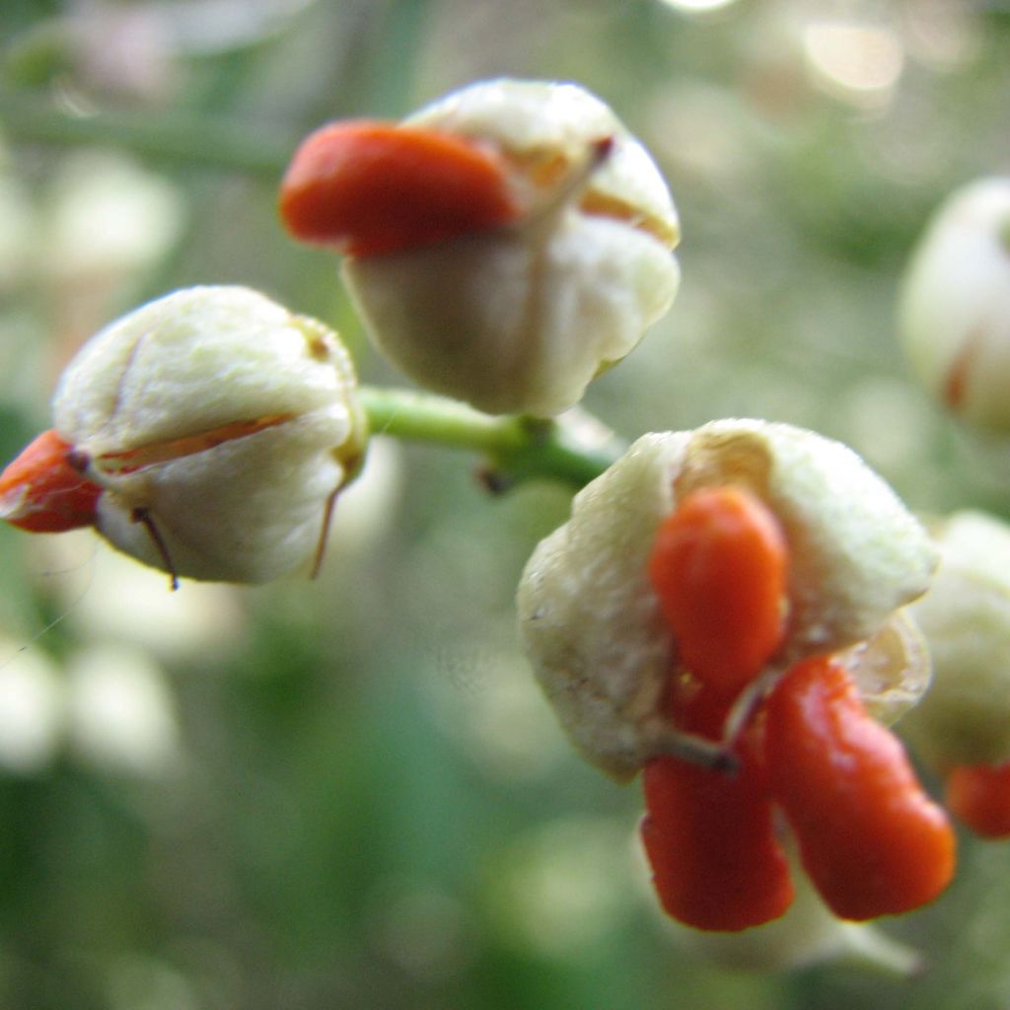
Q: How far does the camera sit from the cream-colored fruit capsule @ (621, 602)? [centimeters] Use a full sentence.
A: In camera coordinates, the cream-colored fruit capsule @ (621, 602) has a depth of 5.2 centimeters.
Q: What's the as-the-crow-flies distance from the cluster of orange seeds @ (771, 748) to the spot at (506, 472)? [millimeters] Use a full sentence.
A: The cluster of orange seeds @ (771, 748) and the spot at (506, 472) sit about 17 millimeters from each other.
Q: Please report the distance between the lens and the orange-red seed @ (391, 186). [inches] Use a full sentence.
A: The range from the camera to the orange-red seed @ (391, 186) is 2.0 inches.
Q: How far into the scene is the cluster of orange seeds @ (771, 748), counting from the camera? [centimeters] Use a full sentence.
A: The distance between the lens and the cluster of orange seeds @ (771, 748) is 5.0 centimeters.
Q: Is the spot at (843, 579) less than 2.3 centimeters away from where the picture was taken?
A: no
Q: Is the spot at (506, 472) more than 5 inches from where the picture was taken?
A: no
